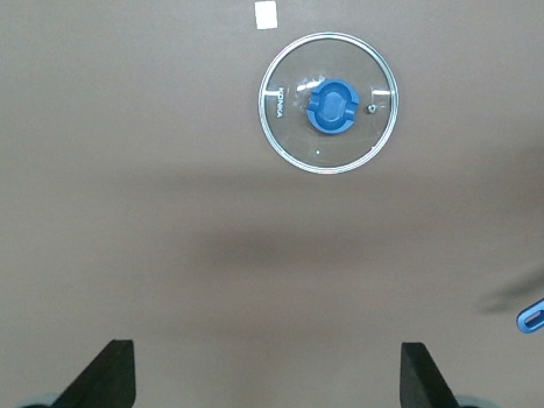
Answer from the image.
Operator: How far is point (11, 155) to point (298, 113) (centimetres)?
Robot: around 36.5 centimetres
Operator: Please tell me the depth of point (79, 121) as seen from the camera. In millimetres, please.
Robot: around 567 millimetres
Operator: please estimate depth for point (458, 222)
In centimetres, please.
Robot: around 58.7 centimetres
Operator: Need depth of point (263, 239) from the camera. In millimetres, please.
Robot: around 601 millimetres
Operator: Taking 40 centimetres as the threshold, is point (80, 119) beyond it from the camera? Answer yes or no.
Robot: yes
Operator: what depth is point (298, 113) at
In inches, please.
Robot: around 21.9 inches
